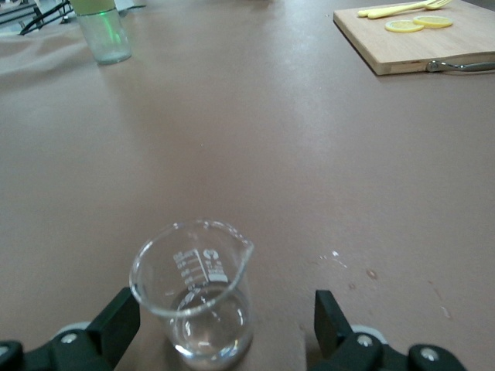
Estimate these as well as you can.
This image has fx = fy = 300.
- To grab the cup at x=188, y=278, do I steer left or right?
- Left
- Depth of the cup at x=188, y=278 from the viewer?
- About 16.9 cm
